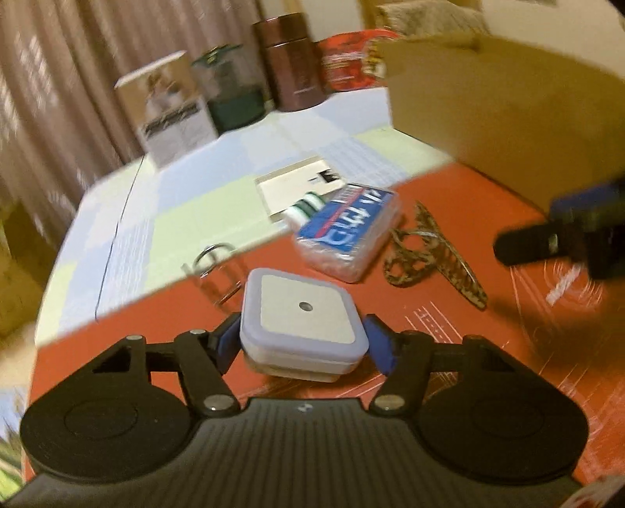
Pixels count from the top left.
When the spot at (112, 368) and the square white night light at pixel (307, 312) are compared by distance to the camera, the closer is the spot at (112, 368).
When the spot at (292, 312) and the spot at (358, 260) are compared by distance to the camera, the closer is the spot at (292, 312).
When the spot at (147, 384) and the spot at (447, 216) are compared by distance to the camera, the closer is the spot at (147, 384).
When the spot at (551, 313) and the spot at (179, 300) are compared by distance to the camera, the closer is the spot at (551, 313).
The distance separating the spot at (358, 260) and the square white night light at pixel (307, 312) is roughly 0.072 metres.
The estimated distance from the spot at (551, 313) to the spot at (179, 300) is 0.296 metres.
